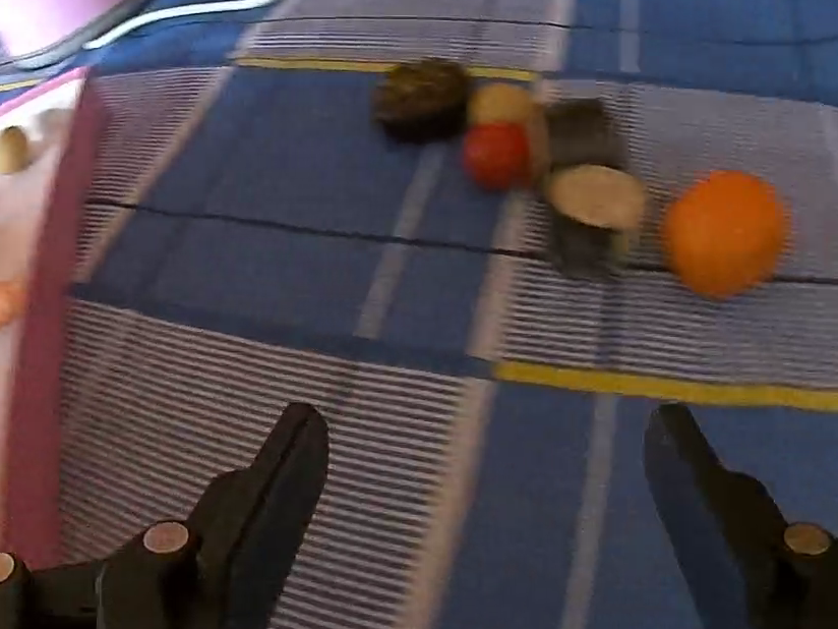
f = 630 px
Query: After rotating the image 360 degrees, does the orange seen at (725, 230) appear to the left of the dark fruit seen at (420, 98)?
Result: no
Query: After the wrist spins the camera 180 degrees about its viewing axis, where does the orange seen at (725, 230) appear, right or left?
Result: left
